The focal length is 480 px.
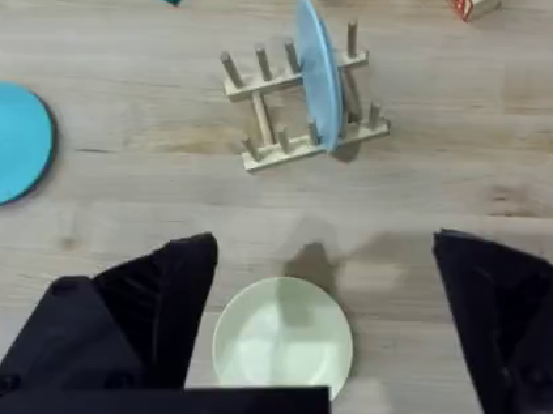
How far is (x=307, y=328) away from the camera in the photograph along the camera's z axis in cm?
39.2

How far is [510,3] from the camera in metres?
0.415

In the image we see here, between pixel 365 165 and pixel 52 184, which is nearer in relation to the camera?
pixel 365 165

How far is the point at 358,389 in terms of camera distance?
38.4cm

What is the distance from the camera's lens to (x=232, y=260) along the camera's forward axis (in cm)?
41.4

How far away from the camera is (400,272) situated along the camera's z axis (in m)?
0.393

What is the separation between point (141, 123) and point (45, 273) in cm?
15.5

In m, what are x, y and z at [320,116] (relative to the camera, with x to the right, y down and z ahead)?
(0.034, -0.069, 0.361)

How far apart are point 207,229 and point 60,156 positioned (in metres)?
0.151

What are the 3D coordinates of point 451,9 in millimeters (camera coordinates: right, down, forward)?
(159, -180, 421)

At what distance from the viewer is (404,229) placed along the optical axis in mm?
398

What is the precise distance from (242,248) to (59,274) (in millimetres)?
160

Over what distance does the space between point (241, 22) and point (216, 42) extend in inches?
1.15

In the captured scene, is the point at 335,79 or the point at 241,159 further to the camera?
the point at 241,159

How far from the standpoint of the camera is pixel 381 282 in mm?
394

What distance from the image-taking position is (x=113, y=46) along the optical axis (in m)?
0.459

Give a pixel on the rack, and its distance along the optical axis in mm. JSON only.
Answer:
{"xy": [289, 105], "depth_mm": 427}

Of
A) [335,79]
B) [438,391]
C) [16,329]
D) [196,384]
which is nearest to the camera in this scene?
[335,79]

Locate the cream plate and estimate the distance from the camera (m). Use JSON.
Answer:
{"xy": [284, 336], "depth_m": 0.394}
